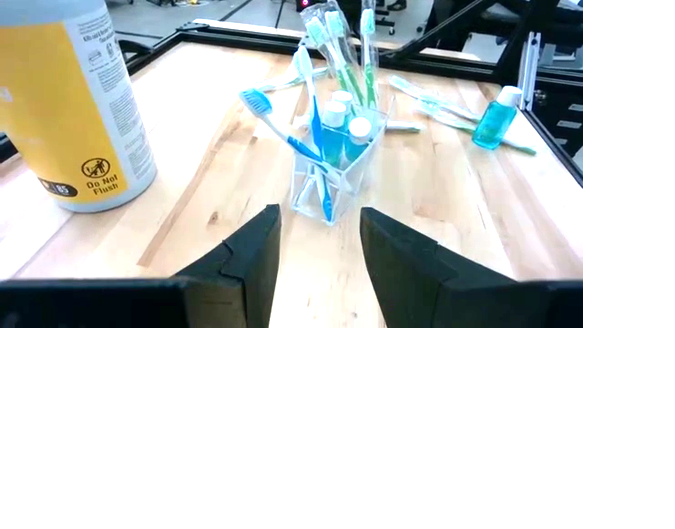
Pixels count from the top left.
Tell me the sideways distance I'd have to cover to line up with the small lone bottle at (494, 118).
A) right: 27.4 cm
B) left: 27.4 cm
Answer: A)
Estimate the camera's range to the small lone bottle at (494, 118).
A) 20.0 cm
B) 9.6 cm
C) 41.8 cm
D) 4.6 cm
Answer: C)
